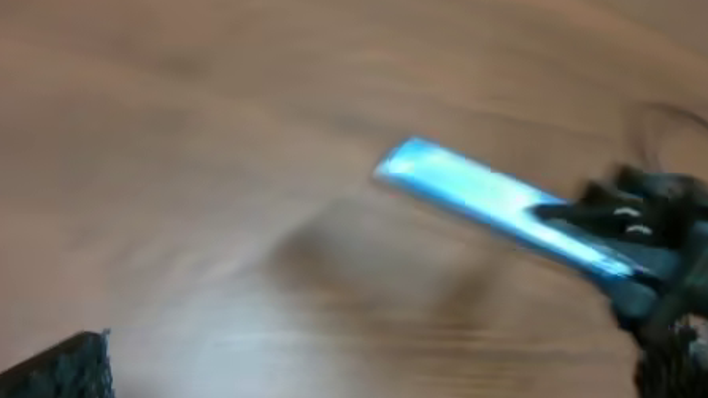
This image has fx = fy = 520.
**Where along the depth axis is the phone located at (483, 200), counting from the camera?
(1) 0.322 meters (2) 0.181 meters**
1

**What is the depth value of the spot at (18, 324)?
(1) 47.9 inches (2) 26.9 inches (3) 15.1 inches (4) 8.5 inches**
3

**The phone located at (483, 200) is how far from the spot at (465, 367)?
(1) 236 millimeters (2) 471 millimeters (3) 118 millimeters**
1

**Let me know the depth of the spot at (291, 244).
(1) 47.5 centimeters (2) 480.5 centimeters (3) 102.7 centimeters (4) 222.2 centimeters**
1

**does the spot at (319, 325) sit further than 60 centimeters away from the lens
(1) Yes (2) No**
2

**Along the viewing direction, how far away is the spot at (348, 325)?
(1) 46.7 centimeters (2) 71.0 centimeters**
1

